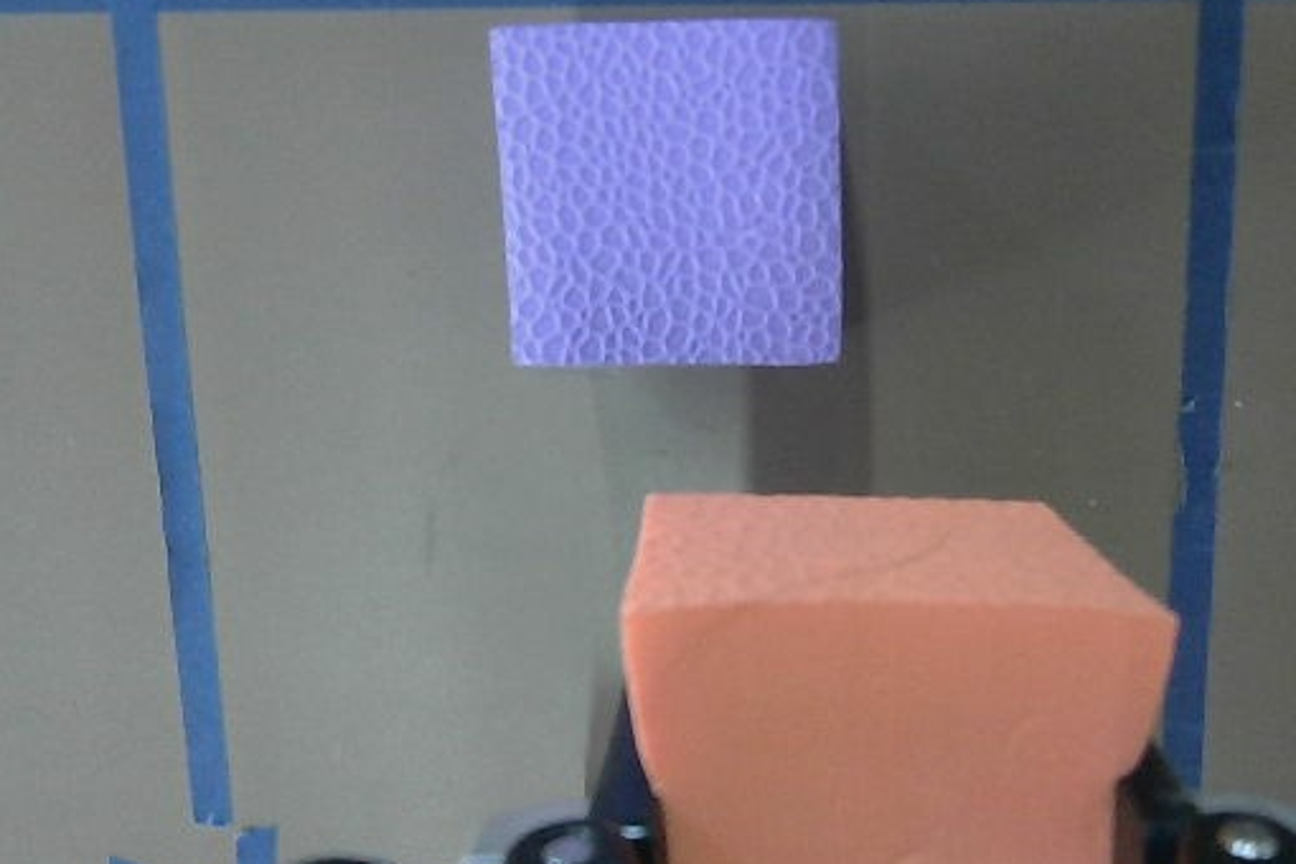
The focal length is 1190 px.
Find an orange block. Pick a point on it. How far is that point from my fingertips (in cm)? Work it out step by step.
Where the fingertips would meet: pixel (873, 734), depth ≈ 15.9 cm
Orange block: pixel (895, 697), depth ≈ 12.4 cm
Forward = object depth − fingertip depth = 12.4 − 15.9 = -3.5 cm
Right of the fingertips ≈ 0.0 cm
Down from the fingertips ≈ -1.2 cm
Distance = √(forward² + right² + down²) = √((-3.5)² + 0.0² + (-1.2)²) = 3.7 cm
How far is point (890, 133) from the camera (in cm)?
26.6
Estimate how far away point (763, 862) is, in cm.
12.5
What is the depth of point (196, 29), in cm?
26.5
